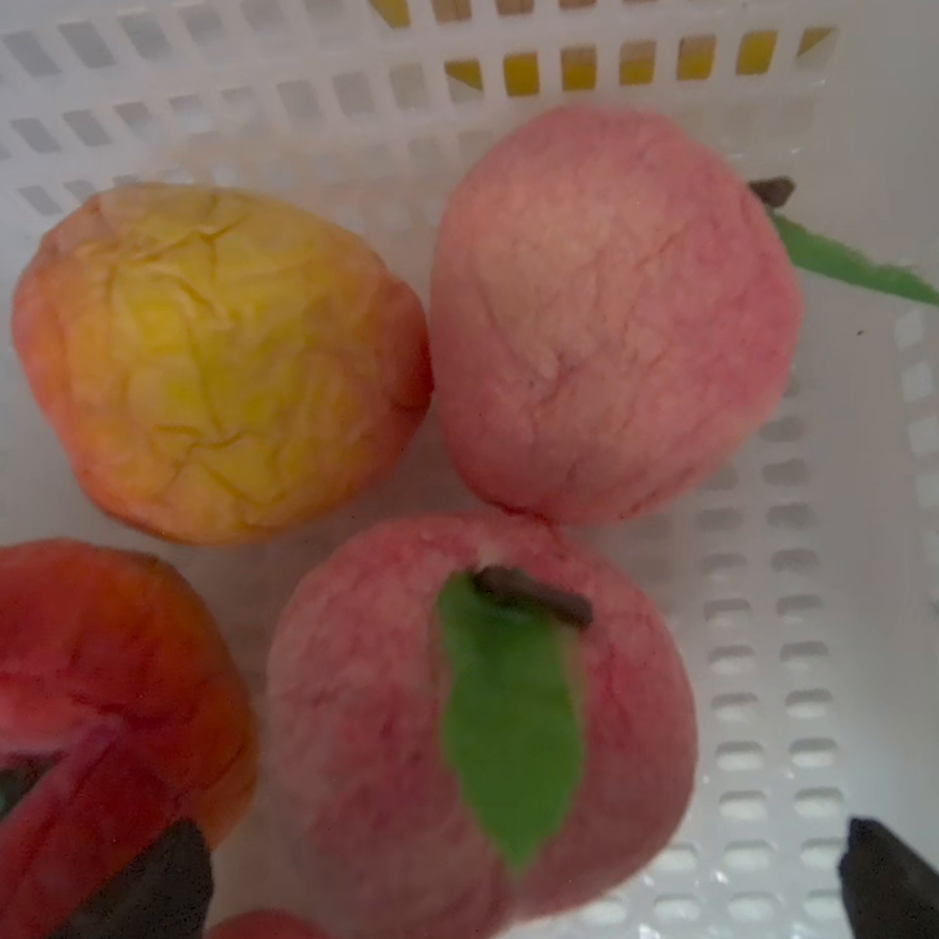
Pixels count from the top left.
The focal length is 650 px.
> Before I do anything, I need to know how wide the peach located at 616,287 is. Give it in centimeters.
5.8 centimeters
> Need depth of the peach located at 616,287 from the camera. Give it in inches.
3.6 inches
